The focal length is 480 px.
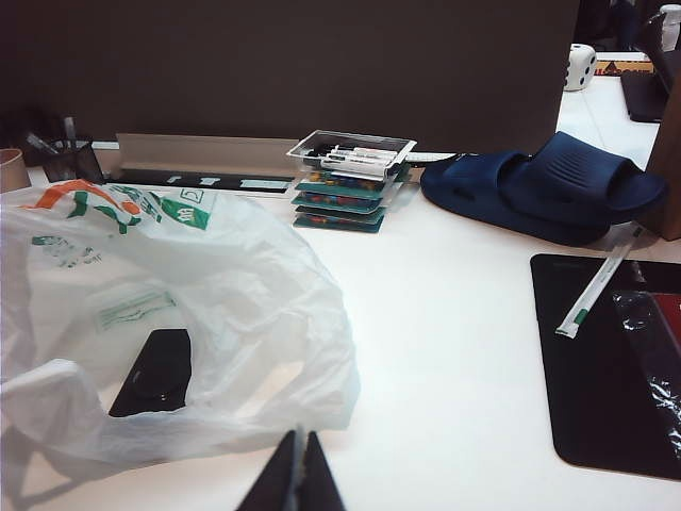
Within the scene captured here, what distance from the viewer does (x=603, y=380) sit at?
1.465ft

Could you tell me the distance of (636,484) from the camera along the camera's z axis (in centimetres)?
37.0

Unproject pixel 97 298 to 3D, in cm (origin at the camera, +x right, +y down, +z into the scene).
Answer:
(-28.8, 5.2, 56.2)

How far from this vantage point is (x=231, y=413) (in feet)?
1.475

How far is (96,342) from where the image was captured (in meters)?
0.535

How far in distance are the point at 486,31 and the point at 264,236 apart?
1.528ft

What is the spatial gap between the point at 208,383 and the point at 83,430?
3.95 inches

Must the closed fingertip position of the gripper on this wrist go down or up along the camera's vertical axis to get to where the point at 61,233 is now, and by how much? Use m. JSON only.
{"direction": "up", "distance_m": 0.053}

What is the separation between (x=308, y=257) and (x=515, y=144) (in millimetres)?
466

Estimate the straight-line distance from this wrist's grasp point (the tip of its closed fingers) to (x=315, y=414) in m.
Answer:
0.331

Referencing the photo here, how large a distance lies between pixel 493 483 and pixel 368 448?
0.102m

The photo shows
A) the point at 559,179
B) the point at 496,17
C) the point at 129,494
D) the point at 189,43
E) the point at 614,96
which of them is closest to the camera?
the point at 129,494

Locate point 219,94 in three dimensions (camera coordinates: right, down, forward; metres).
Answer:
(-0.224, -0.282, 0.858)

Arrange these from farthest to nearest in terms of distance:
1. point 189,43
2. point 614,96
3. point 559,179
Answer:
point 614,96 → point 189,43 → point 559,179

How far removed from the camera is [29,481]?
410 millimetres

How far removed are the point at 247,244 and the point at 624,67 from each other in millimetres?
1088

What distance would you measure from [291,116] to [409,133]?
0.688 ft

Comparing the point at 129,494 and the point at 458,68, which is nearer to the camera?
the point at 129,494

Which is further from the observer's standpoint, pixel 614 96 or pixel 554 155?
pixel 614 96

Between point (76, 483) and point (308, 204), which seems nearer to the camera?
point (76, 483)

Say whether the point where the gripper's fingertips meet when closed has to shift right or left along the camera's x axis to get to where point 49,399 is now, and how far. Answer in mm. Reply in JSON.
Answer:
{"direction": "left", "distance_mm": 204}

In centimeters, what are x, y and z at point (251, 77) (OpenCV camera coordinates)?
(-16.2, -30.1, 82.6)

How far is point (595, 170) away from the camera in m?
0.588

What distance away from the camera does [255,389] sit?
0.474 metres

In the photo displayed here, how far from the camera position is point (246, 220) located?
0.508m

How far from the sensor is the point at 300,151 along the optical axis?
736 millimetres

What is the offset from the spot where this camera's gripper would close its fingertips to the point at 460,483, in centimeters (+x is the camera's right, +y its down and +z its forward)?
(9.8, 14.3, 28.6)
